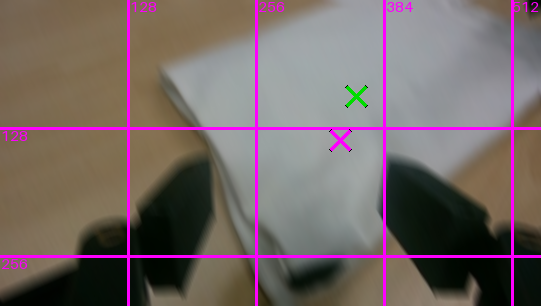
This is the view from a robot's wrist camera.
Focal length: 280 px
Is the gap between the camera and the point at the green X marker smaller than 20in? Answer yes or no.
yes

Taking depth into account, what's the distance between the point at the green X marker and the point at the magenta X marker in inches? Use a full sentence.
The distance of the point at the green X marker from the point at the magenta X marker is about 1.9in.

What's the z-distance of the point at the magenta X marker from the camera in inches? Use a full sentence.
In camera coordinates, the point at the magenta X marker has a depth of 6.9in.

